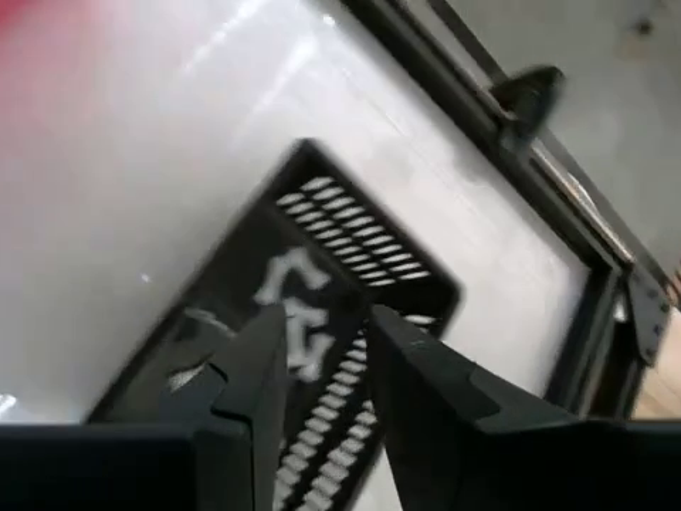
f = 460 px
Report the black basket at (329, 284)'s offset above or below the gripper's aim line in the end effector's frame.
The up/down move of the end effector in its own frame that lines it up with the black basket at (329, 284) is 4.9cm down.
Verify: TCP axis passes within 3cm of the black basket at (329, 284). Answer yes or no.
no
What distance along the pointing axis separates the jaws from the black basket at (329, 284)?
The axial distance from the jaws to the black basket at (329, 284) is 13.3cm.
